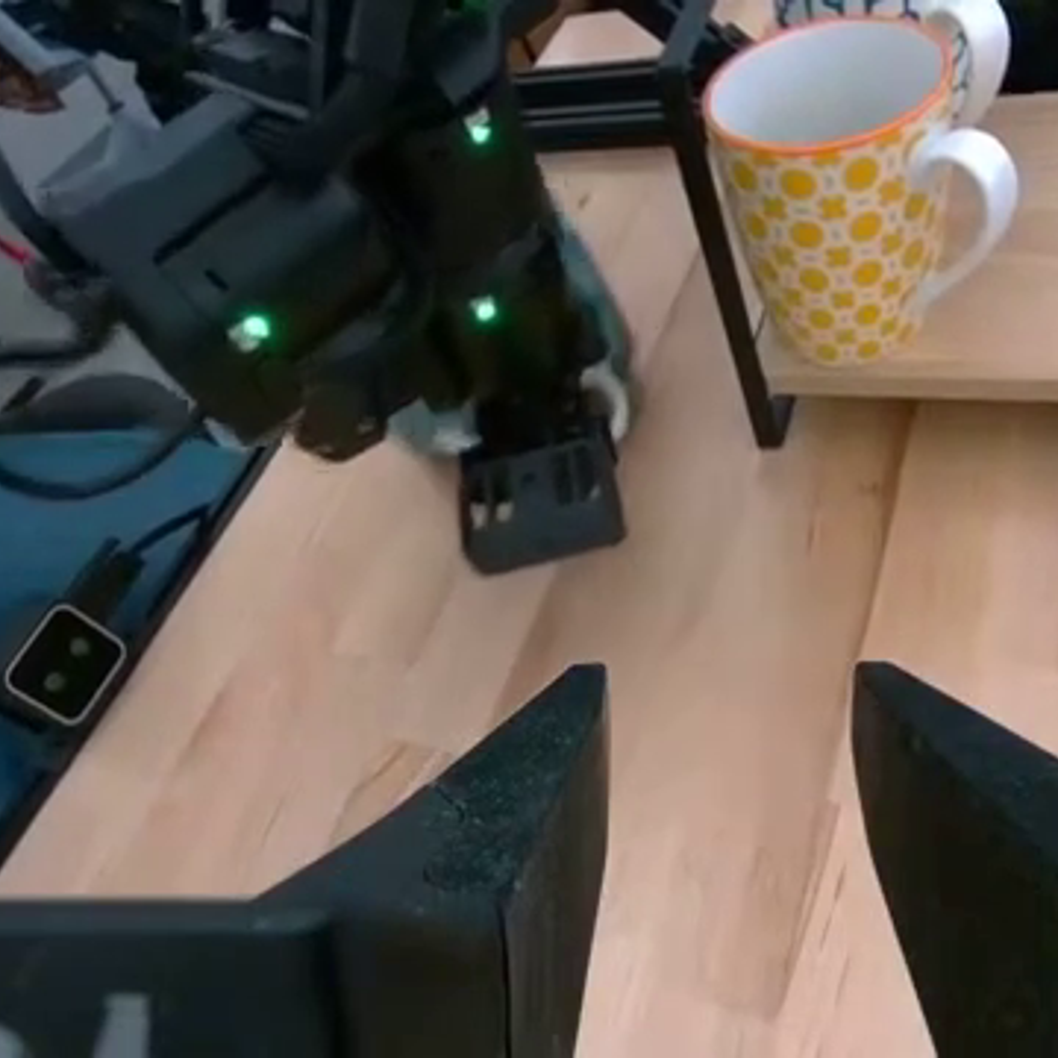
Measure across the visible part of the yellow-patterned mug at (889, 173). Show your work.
True size ≈ 8.8 cm
Edges: (738, 230), (992, 135)
Apparent size = √((992 - 738)² + (230 - 135)²) = 271 px
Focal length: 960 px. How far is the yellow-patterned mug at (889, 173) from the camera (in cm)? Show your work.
Distance from the camera = focal length · true size / apparent size = 960 · 8.8 / 271 = 31.2 cm
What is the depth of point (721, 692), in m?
0.369
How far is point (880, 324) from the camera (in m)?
0.366
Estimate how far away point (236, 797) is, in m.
0.398
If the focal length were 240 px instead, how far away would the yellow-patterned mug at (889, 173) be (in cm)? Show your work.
Distance from the camera = focal length · true size / apparent size = 240 · 8.8 / 271 = 7.8 cm
